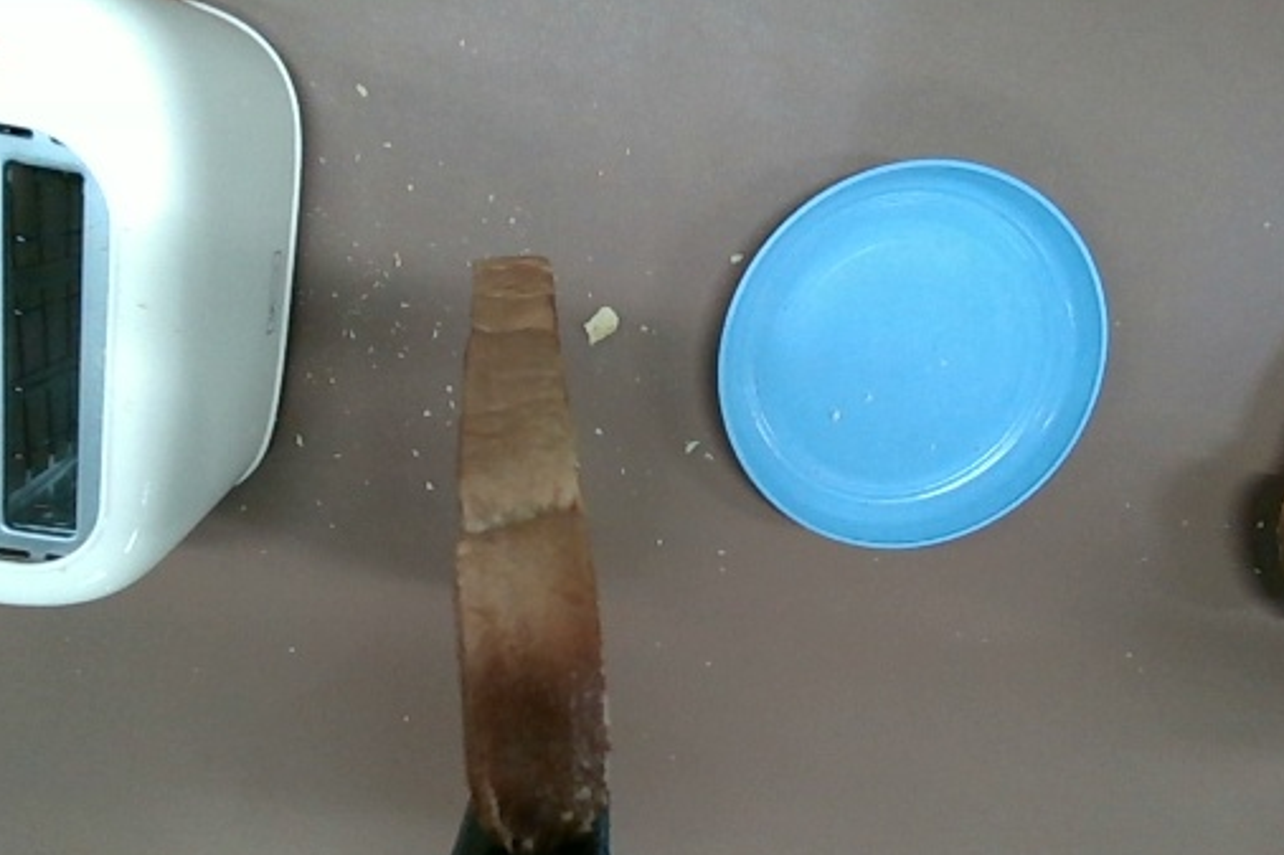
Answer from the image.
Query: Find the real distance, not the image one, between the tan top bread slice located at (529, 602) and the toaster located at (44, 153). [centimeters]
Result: 27.1 cm
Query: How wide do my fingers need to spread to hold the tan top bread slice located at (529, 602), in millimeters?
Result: 18 mm
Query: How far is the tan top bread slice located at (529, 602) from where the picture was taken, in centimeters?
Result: 13.1 cm
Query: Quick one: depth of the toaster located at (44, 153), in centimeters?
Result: 31.0 cm
